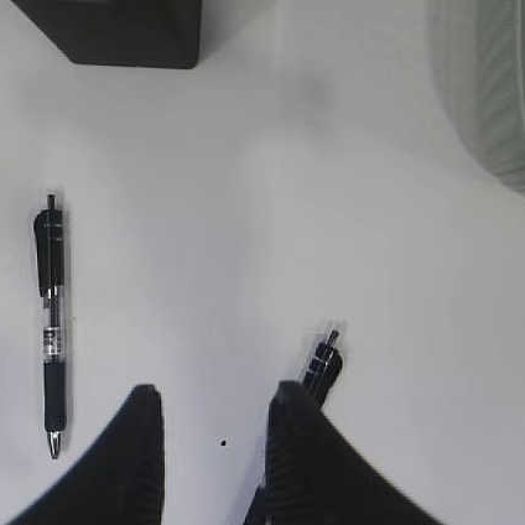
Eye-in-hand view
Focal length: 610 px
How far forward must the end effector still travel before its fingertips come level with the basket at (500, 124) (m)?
Roughly 0.156 m.
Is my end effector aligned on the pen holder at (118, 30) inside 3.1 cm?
No
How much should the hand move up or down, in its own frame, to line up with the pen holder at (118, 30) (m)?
The gripper's vertical error to the pen holder at (118, 30), expressed in its own frame, is 0.059 m up.
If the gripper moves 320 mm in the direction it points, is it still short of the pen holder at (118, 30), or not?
No
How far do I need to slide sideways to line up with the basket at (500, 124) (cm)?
12.4 cm right to line up with the basket at (500, 124).
